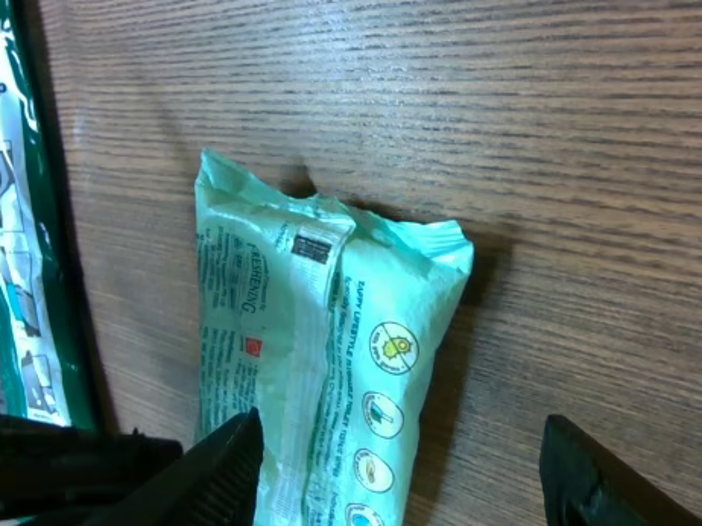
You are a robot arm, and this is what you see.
> Would the barcode need to move right or left in this photo to end up aligned with the gripper?
right
> Looking at this image, if the gripper moves 7.3 cm forward, will the fingertips travel beyond the barcode?
yes
> Does a forward translation of 5 cm leave the gripper's fingertips short of the point level with the packet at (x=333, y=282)?
no
> Which direction, right or left, takes the gripper closer to the packet?
left
